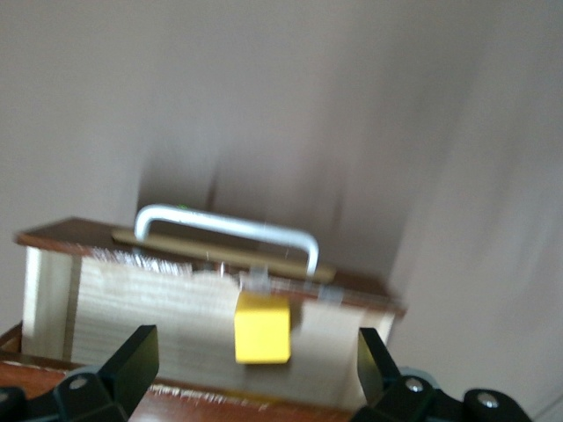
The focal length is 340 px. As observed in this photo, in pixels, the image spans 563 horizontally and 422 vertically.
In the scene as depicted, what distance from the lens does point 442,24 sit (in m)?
0.41

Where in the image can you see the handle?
(229, 229)

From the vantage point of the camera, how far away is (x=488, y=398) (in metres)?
0.10

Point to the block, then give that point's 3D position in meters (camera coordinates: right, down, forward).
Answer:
(261, 328), at (-0.020, 0.108, 0.315)

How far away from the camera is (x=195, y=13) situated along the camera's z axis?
407 millimetres

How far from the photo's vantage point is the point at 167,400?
0.903ft

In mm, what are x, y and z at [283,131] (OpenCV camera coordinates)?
(0, -104, 436)

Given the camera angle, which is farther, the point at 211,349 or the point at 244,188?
the point at 244,188

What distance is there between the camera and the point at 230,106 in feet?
1.41

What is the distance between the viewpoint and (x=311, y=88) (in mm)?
426

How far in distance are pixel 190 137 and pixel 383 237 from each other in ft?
0.95

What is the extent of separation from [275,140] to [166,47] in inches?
6.87

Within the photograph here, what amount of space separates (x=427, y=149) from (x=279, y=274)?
27.8cm

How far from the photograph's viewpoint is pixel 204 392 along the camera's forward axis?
276 mm

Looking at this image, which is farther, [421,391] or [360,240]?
[360,240]

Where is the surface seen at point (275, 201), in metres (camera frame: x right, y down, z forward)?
(-0.011, -0.014, 0.455)

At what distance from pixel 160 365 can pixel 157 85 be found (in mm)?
329

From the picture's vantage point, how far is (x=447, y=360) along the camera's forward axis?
51.0 cm

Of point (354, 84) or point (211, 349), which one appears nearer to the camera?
point (211, 349)
